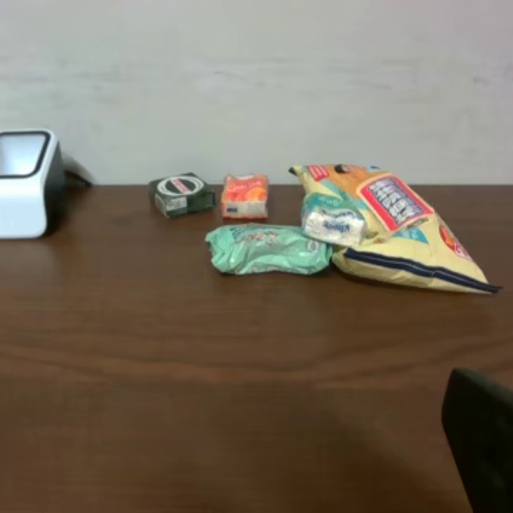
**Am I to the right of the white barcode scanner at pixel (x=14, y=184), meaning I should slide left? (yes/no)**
yes

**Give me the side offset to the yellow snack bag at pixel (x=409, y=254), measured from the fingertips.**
From here, 17.2 cm to the right.

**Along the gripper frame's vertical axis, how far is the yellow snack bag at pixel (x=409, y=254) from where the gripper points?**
The up/down move of the end effector in its own frame that lines it up with the yellow snack bag at pixel (x=409, y=254) is 8.4 cm down.

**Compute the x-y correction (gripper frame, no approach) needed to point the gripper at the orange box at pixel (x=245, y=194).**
Aligning the claw with the orange box at pixel (x=245, y=194) in the gripper's frame takes 5.2 cm to the right and 7.8 cm down.

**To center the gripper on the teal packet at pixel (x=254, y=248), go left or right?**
Right, as far as I can tell.

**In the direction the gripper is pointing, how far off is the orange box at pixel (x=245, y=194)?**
Roughly 41.3 cm ahead of the tips.

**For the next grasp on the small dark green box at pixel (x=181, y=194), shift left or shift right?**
From what I can see, left.

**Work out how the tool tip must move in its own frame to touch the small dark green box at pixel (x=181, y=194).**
Move 1.8 cm to the left, 8.3 cm down and 42.9 cm forward.

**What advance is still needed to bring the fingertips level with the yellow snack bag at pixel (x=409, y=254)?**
27.0 cm in the pointing direction.

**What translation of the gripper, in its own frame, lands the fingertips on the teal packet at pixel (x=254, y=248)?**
Using the gripper's own axes, the move from the fingertips to the teal packet at pixel (x=254, y=248) is 5.0 cm to the right, 9.5 cm down and 30.7 cm forward.

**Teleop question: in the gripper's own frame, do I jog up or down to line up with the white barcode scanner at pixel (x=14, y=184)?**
It's down.

